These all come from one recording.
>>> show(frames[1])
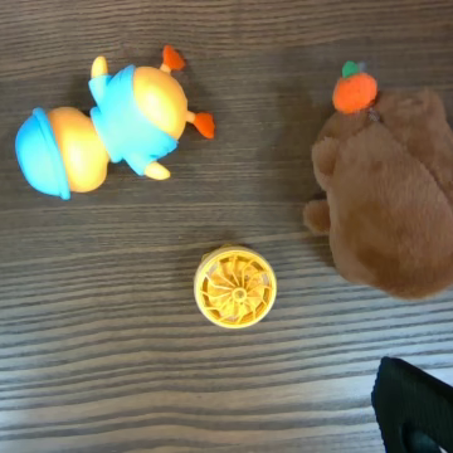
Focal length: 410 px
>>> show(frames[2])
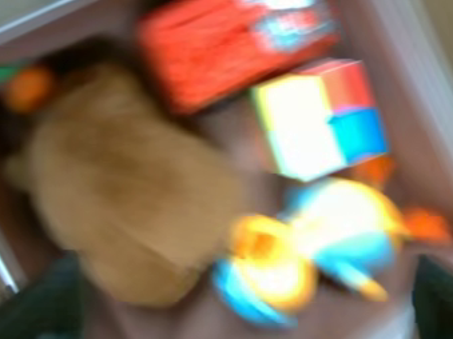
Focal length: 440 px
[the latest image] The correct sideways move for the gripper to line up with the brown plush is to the left.
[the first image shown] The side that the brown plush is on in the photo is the right.
